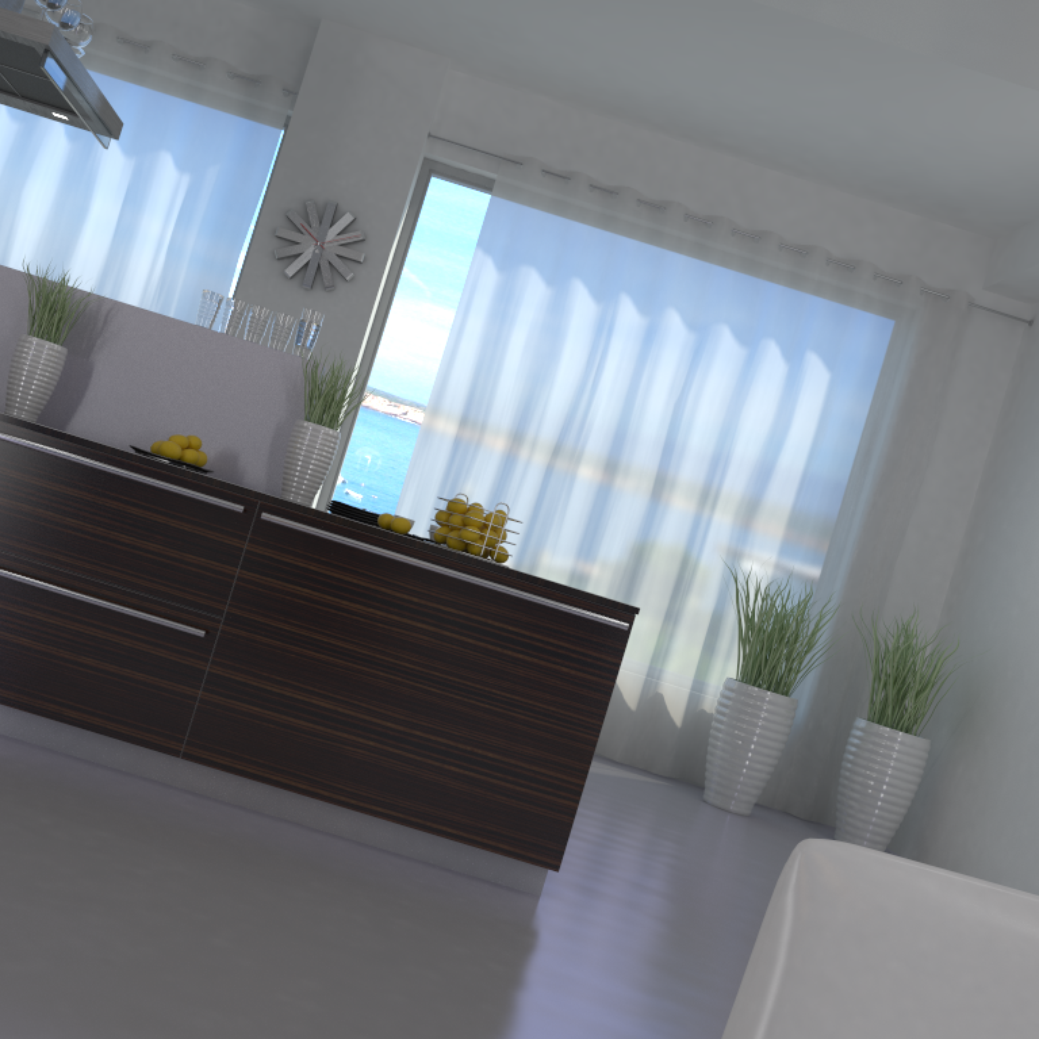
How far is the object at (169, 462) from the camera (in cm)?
356.0
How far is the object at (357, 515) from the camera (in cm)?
401.4
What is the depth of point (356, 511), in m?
4.005
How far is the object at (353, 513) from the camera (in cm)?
401.5
